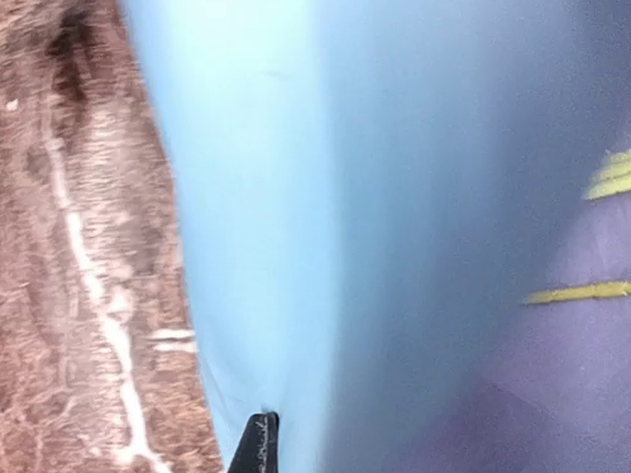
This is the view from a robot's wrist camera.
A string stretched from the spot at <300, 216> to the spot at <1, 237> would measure 130 millimetres.
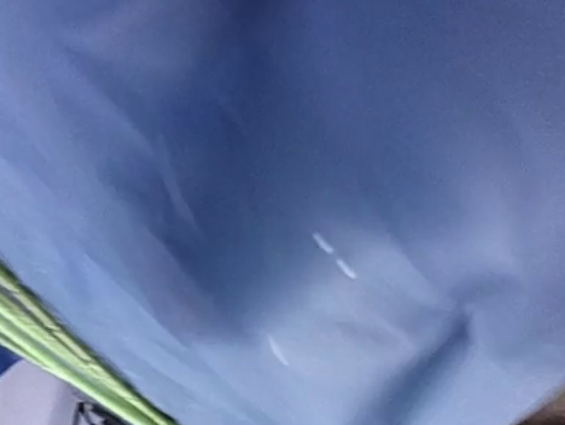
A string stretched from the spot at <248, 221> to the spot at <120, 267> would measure 59 millimetres.
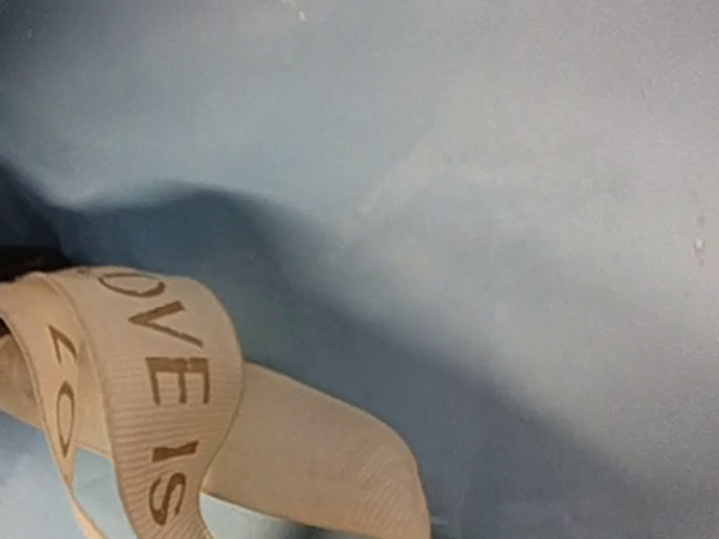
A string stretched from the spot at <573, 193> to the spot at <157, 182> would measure 72 millimetres.
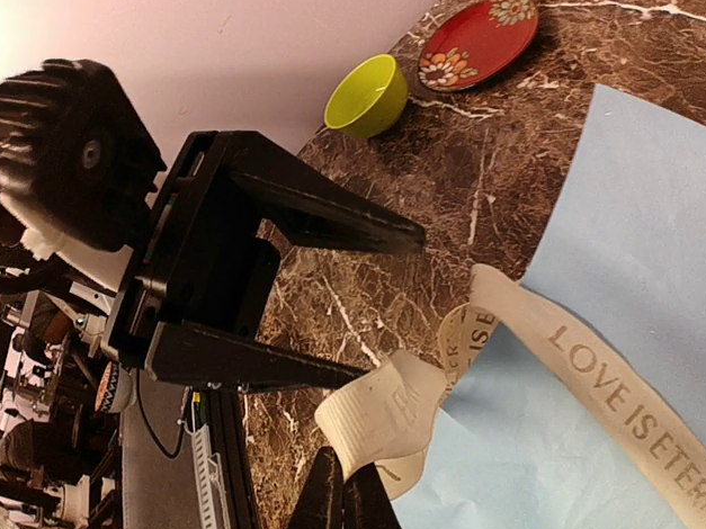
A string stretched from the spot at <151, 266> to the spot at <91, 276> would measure 48 millimetres.
